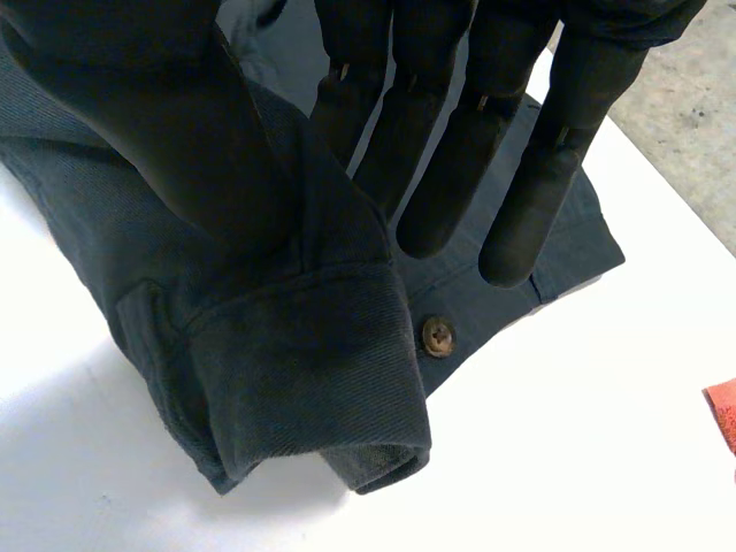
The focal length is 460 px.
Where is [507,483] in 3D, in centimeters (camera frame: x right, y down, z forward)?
(6.5, 9.5, 20.3)

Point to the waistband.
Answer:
[288, 367]

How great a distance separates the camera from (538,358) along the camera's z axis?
10.17 inches

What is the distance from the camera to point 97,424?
0.457ft

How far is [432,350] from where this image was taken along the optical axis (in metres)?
0.218

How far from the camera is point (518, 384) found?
239 millimetres

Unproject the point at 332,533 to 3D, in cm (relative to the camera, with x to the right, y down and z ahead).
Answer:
(-1.1, 9.0, 15.5)

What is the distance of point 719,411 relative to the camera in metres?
0.314

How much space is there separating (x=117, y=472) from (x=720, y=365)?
0.430m

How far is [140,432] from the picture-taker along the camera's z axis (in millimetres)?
144

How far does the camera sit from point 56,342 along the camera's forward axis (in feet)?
0.476

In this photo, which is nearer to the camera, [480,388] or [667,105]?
[480,388]

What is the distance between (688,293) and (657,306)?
0.076 meters

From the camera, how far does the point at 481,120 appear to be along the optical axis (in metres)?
0.131

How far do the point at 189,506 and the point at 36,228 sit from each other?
110 mm

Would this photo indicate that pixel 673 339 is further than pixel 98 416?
Yes

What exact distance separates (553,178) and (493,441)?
13.7 centimetres

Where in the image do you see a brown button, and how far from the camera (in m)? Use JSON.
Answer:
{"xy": [436, 337], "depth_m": 0.223}

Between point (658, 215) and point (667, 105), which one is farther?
point (667, 105)
